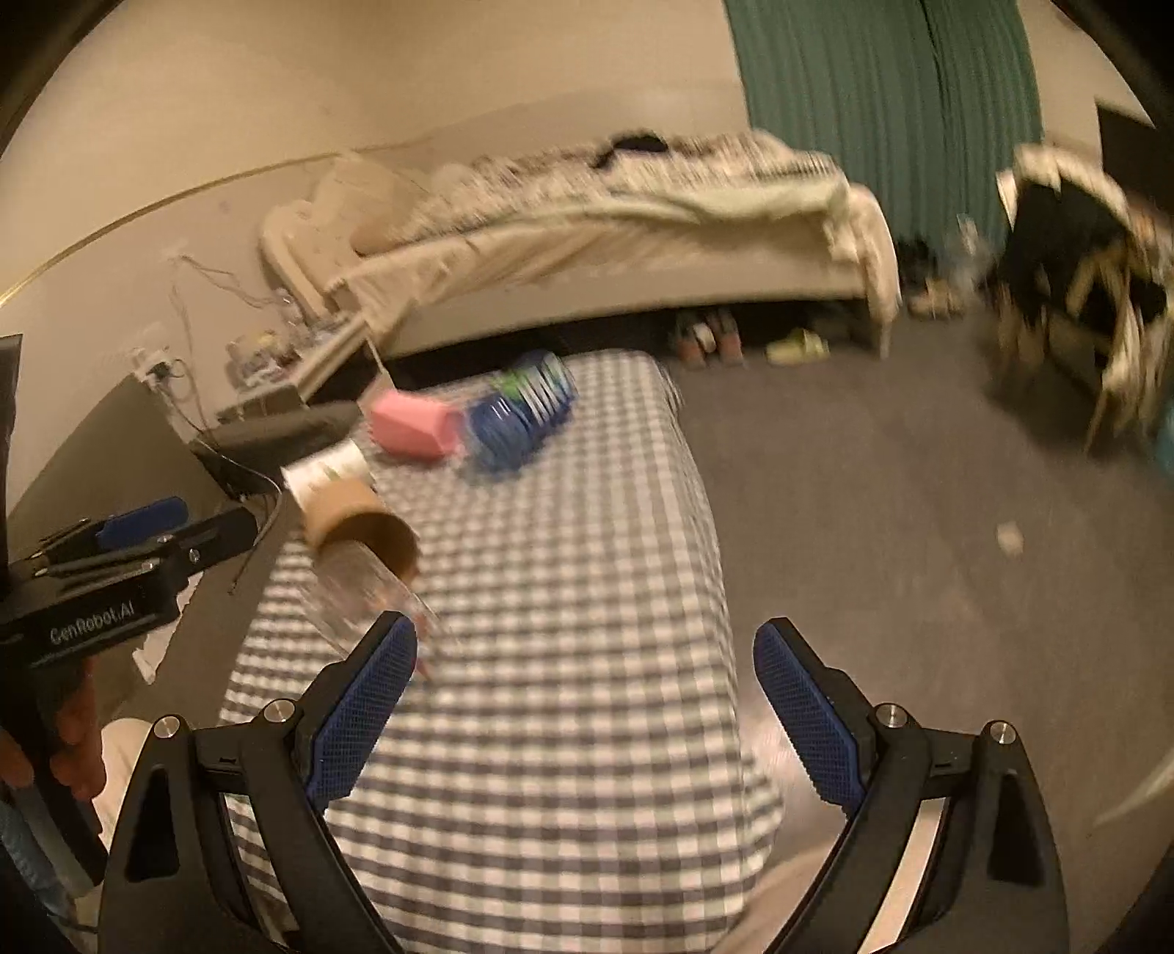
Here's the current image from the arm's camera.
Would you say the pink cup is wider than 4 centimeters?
yes
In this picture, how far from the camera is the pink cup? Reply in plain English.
In camera coordinates, the pink cup has a depth of 43.3 centimeters.
